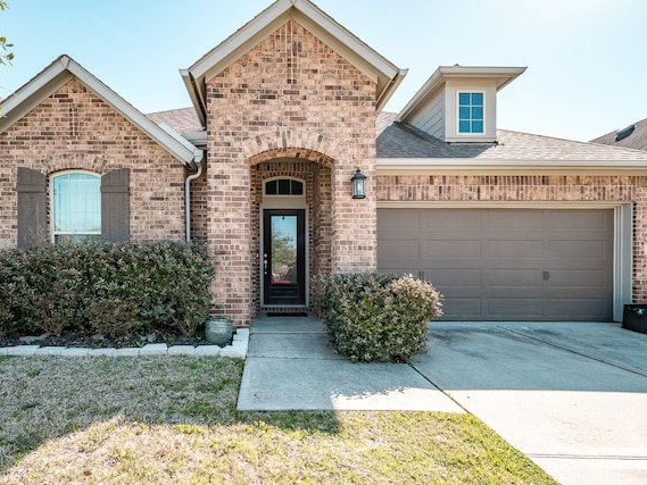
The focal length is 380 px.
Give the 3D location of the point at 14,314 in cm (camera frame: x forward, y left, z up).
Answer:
(575, 473, -109)

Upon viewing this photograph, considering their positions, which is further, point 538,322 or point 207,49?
point 538,322

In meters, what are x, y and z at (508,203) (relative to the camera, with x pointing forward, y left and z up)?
(7.97, -3.80, 0.79)

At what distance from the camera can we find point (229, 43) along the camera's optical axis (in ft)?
20.4

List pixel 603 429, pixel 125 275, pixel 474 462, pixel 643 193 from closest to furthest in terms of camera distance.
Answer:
pixel 474 462 < pixel 603 429 < pixel 125 275 < pixel 643 193

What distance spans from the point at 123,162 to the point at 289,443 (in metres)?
5.79

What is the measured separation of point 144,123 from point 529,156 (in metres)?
7.34

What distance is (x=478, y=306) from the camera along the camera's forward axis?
26.3 ft

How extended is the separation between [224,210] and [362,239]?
242 centimetres

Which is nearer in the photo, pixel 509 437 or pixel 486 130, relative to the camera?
pixel 509 437

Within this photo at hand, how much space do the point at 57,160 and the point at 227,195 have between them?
3.14 meters

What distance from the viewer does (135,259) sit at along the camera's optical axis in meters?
5.79

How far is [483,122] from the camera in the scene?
936cm

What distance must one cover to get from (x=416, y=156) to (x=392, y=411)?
211 inches

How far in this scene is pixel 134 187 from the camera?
6.76m

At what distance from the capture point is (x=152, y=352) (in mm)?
5285

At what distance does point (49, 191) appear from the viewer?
6705 mm

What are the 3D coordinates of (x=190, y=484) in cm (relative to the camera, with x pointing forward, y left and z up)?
(255, 89, -162)

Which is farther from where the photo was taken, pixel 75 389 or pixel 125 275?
pixel 125 275

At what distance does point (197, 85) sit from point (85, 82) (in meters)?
1.92

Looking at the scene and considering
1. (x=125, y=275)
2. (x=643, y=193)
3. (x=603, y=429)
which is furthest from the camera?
(x=643, y=193)

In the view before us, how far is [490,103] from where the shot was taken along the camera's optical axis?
31.1 feet

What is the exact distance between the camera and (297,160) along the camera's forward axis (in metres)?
8.46
